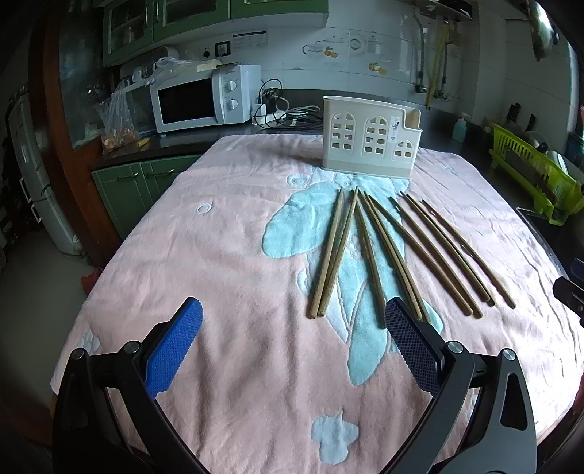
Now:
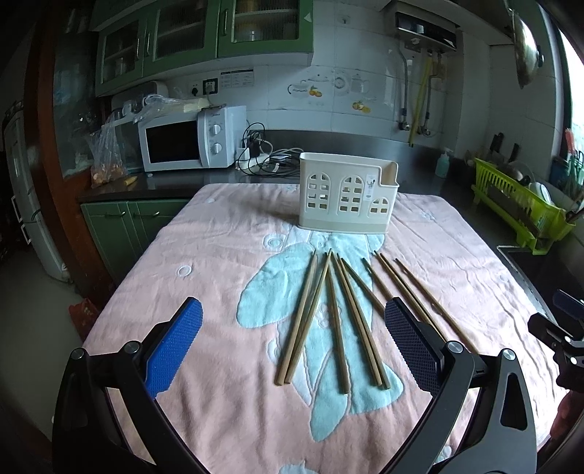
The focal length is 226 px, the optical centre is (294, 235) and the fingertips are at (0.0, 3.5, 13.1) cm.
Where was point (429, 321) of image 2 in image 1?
[461, 259]
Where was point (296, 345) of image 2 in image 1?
[328, 276]
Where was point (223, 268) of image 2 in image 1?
[246, 204]
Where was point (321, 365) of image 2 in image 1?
[356, 297]
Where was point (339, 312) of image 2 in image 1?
[371, 244]
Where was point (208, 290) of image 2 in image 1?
[230, 225]
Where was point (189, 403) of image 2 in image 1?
[206, 344]
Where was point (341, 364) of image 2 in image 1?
[378, 295]
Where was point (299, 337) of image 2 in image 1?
[331, 268]
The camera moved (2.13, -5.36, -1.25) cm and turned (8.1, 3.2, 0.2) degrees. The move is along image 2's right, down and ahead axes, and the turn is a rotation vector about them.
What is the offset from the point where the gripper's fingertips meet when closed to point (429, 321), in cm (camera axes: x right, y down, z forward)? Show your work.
Same point in image 1: (461, 259)
Lens distortion: too large to triangulate
Depth ≈ 25.5 cm
Right of the camera ≈ 18.7 cm
Down from the camera ≈ 11.9 cm
Offset = (right, down, depth) − fingertips = (18.7, 11.9, 25.5) − (0.0, 3.5, 13.1) = (18.7, 8.4, 12.4) cm
Would closing now pinch that exact spot? no
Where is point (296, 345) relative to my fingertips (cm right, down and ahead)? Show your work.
Same point in image 1: (328, 276)
Lens distortion: too large to triangulate
Depth ≈ 24.1 cm
Right of the camera ≈ 0.3 cm
Down from the camera ≈ 12.8 cm
Offset = (right, down, depth) − fingertips = (0.3, 12.8, 24.1) − (0.0, 3.5, 13.1) = (0.3, 9.3, 11.0) cm
Would closing now pinch that exact spot? no
